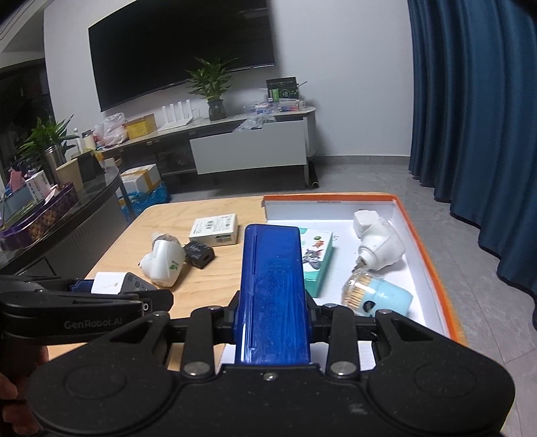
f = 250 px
Give the depth of the white adapter box at (x=218, y=229) relative to the camera. -> about 401 mm
Find the true width of the white adapter box at (x=218, y=229). -> about 81 mm
